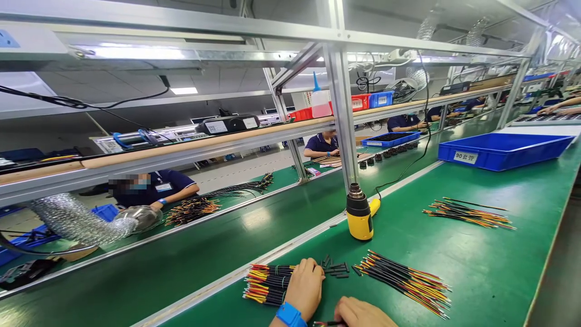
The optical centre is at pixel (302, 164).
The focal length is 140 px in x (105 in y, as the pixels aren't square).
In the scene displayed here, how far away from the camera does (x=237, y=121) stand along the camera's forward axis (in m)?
0.340

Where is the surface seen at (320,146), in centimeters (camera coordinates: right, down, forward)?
(18.0, -24.2, 144.0)

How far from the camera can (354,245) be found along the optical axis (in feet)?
1.509

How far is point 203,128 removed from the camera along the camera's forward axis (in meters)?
0.342

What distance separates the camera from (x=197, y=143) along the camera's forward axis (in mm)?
302

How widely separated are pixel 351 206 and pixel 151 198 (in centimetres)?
167.7

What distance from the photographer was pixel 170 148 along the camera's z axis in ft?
0.924

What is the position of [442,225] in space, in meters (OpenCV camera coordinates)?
(0.462, 0.268, 0.477)

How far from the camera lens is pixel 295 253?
1.534 feet

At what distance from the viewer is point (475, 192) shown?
0.624 meters

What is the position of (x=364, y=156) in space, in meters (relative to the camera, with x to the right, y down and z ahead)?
(0.559, -0.096, 1.303)

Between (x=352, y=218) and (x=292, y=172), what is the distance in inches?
38.16

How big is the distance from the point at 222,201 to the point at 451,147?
1515 mm

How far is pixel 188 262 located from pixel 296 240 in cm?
66.3

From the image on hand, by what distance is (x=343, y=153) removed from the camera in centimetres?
48.6

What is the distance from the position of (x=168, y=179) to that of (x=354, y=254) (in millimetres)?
1422

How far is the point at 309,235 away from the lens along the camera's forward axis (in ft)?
1.757
